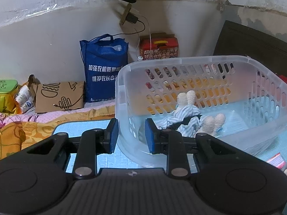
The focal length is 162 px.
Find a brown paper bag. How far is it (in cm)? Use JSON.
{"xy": [59, 95], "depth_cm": 92.5}
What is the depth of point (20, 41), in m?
0.77
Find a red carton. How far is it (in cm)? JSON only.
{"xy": [159, 48], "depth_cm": 103.3}
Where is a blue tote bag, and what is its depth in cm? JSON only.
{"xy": [102, 68], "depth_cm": 86.7}
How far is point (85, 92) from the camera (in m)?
0.98
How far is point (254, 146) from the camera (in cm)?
11.7
